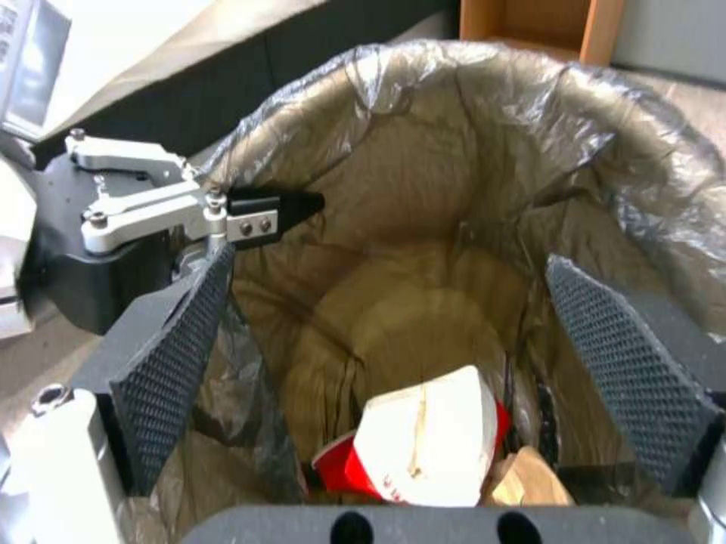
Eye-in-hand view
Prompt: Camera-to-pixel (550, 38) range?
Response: 125.3 cm, roughly.

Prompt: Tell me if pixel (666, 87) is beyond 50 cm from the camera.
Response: yes

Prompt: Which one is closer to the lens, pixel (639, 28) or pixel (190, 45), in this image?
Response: Pixel (190, 45) is closer to the camera.

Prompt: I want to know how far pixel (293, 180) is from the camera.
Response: 19.7 cm from the camera.

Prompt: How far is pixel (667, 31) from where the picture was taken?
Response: About 105.2 cm from the camera.

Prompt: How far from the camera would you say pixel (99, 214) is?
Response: It's roughly 14.5 cm from the lens.

